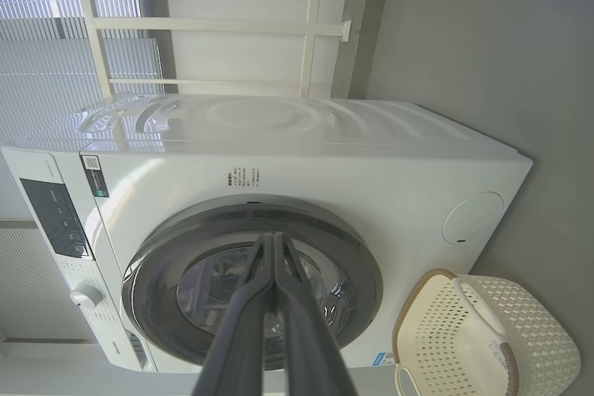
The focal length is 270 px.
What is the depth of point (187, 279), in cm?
46.5
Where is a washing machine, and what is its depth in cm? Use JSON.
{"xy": [159, 176], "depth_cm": 36.6}
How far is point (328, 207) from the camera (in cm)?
39.9
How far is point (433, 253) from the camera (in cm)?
45.6
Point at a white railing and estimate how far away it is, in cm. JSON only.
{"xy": [311, 29], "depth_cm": 89.3}
